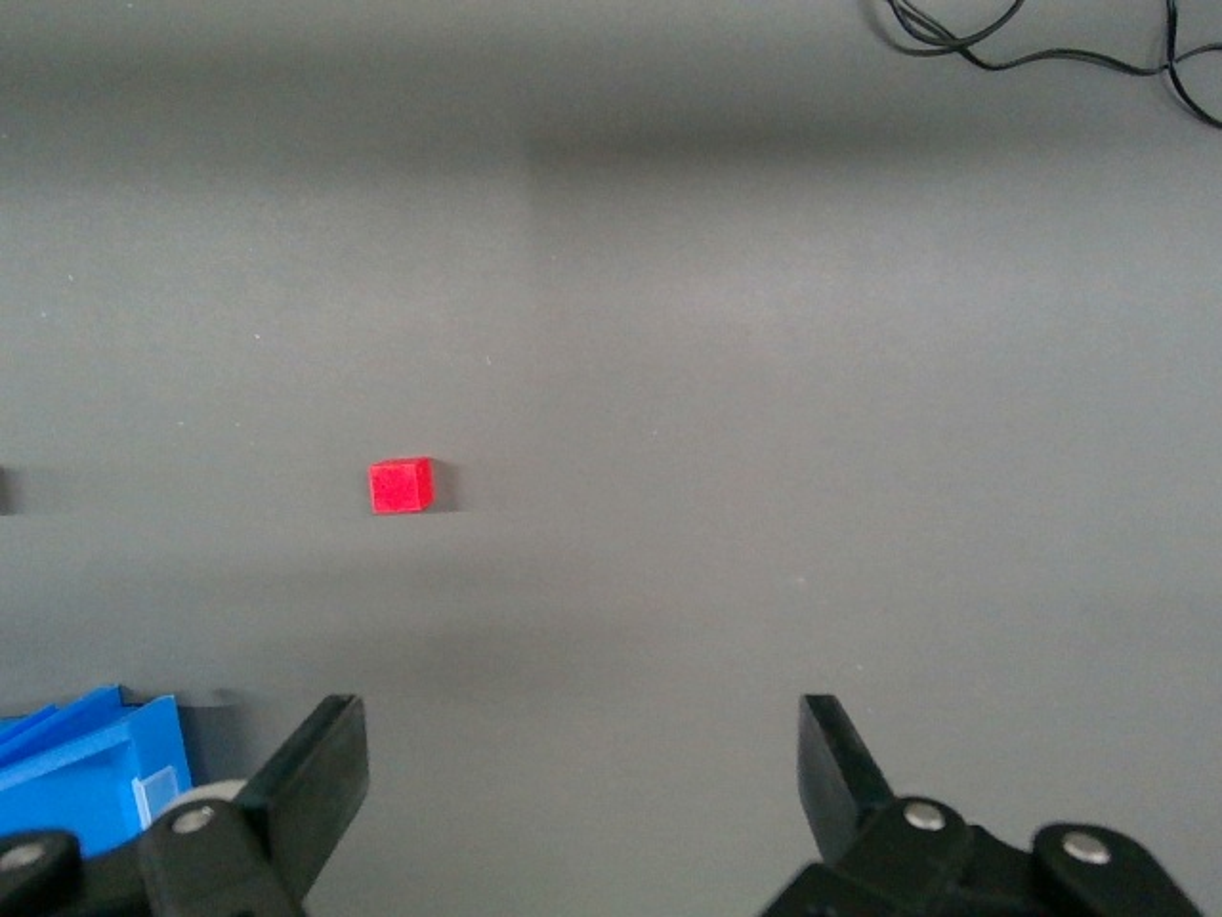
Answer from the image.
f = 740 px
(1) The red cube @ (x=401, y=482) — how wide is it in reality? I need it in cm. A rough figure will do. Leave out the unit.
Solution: 5
